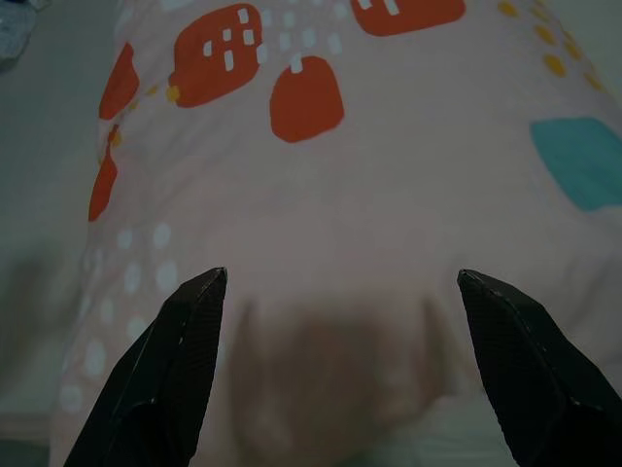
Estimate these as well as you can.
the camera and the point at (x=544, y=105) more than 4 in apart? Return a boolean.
true

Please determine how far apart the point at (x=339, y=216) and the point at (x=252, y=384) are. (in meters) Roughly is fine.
approx. 0.08 m

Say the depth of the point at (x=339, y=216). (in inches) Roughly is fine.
approx. 7 in

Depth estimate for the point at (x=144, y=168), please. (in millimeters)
approx. 225 mm

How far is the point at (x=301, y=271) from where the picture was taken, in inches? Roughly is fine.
approx. 7 in

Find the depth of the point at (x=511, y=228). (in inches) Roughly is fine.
approx. 6 in

